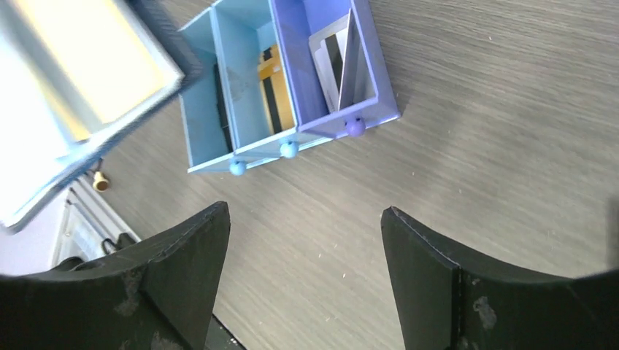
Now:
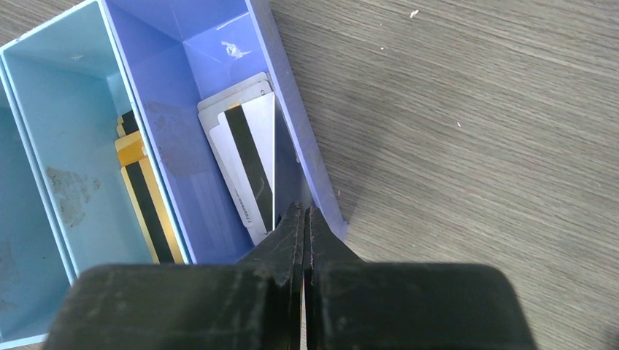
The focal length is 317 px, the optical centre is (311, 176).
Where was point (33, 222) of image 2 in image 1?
[210, 113]
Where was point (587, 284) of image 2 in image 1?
[595, 159]
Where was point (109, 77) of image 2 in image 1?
[259, 29]
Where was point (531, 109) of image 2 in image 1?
[551, 20]
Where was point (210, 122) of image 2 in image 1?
[315, 47]
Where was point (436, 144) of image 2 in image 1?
[472, 54]
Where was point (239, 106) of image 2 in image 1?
[334, 35]
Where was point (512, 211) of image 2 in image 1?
[530, 101]
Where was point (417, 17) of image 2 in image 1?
out of view
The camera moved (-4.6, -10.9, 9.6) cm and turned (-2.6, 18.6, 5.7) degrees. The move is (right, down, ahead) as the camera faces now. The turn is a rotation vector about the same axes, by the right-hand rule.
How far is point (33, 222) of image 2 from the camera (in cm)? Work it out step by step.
Match in image 1: (210, 113)
Lens distortion: small
Corrected for the turn = (210, 113) rotated by (2.6, -18.6, -5.7) degrees = (68, 103)
Parallax in y = 103 - 222 = -119 px
Pixels from centre = 103 - 176 = -73 px
Depth = (focal length × move down - pixels from centre × move ahead) / parallax = (317 × (-10.9) - (-73) × 9.6) / (-119) = (-3455.3 - (-700.8)) / (-119) = -2754.5 / (-119) = 23.1 cm
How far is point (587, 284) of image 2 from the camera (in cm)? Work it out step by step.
Match in image 1: (595, 159)
Lens distortion: small
Corrected for the turn = (595, 159) rotated by (2.6, -18.6, -5.7) degrees = (445, 131)
Parallax in y = 131 - 284 = -153 px
Pixels from centre = 131 - 176 = -45 px
Depth = (focal length × move down - pixels from centre × move ahead) / parallax = (317 × (-10.9) - (-45) × 9.6) / (-153) = (-3455.3 - (-432)) / (-153) = -3023.3 / (-153) = 19.8 cm
